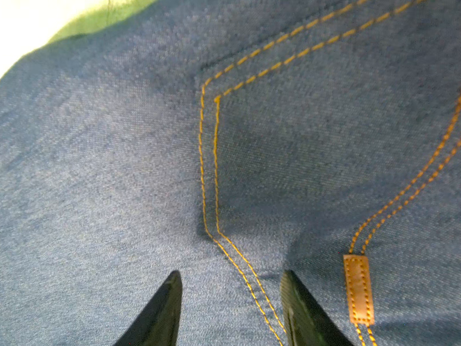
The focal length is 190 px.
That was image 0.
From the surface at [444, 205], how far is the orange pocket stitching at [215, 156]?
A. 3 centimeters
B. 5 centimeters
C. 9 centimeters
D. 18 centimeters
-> C
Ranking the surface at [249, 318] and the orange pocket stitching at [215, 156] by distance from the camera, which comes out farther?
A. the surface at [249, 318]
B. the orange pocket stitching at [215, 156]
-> A
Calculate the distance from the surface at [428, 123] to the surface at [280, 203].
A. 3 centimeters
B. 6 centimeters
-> B
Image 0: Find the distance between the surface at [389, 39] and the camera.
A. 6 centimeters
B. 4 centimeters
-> A
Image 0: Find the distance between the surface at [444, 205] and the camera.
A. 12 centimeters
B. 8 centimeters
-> B
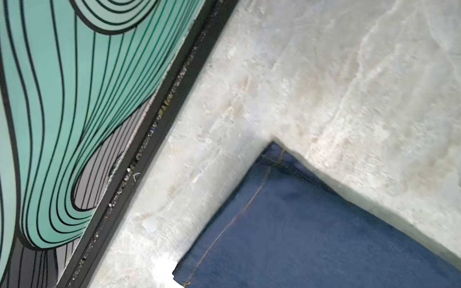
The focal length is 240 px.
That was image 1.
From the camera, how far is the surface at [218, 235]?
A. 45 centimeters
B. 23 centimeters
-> B
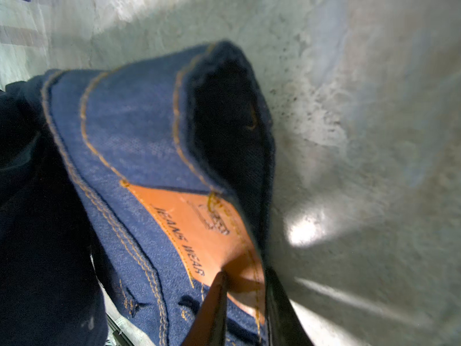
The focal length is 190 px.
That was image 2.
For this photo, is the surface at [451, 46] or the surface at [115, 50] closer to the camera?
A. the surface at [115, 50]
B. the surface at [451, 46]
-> B
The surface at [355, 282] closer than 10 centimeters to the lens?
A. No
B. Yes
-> B
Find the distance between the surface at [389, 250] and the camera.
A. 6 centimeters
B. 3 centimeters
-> A
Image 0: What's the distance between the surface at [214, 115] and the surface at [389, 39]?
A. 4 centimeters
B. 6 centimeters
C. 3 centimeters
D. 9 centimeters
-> B
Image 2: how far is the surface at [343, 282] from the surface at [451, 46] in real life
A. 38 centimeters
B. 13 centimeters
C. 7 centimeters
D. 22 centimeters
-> C
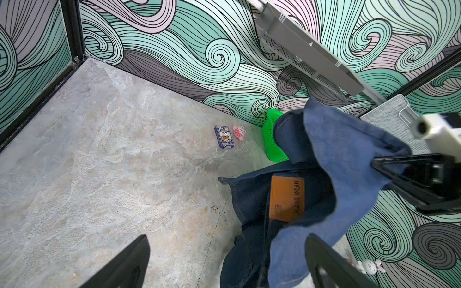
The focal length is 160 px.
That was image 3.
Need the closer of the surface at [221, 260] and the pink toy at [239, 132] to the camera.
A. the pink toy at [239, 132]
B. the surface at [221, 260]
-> B
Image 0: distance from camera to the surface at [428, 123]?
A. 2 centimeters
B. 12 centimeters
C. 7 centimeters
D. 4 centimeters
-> C
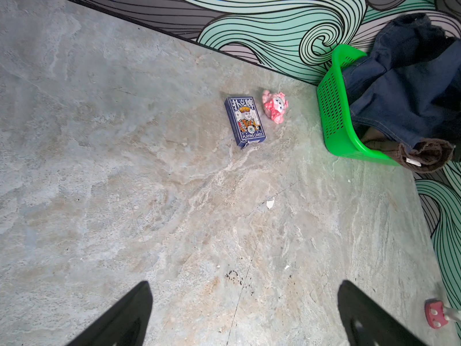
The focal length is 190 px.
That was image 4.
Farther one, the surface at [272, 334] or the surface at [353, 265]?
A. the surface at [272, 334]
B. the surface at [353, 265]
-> B
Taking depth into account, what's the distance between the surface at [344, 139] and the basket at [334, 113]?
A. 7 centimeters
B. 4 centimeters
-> A
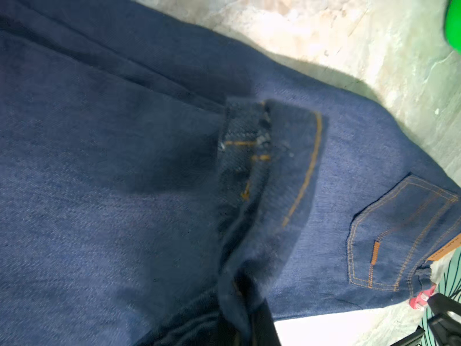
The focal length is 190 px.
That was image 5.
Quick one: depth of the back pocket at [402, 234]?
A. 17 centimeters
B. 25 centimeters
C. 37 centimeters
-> B
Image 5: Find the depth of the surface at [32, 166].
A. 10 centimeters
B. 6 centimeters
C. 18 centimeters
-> A
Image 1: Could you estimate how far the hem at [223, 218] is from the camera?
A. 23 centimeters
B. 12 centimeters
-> A
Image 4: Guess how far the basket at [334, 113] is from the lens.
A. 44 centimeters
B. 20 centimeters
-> A
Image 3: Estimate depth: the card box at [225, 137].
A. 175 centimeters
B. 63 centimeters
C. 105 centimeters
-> B
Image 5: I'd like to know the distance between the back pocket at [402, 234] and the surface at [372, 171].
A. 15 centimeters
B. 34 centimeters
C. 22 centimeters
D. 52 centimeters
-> A
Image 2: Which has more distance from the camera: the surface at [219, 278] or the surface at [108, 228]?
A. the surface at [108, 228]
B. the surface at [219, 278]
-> A
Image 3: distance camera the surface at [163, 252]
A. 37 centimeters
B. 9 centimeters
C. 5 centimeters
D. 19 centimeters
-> A
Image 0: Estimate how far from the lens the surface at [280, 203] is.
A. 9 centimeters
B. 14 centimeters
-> A
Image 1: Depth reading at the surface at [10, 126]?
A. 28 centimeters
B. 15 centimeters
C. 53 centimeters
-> B
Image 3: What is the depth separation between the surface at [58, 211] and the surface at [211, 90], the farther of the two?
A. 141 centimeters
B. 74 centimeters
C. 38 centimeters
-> C
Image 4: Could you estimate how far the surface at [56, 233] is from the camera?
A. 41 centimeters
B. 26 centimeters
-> B
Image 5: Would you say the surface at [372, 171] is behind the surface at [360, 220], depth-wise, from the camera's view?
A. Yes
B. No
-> B
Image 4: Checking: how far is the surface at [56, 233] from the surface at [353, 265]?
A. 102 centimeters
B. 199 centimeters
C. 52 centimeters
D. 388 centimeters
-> C
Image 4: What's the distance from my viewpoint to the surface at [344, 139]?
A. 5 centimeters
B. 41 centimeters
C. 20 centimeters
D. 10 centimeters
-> B
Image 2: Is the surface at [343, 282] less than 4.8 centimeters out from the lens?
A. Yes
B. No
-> B
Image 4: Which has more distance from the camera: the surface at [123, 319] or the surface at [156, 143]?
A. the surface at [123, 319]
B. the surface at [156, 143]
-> B
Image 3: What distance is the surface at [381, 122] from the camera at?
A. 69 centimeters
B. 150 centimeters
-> A
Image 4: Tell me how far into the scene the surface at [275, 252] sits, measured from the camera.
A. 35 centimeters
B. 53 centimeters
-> A
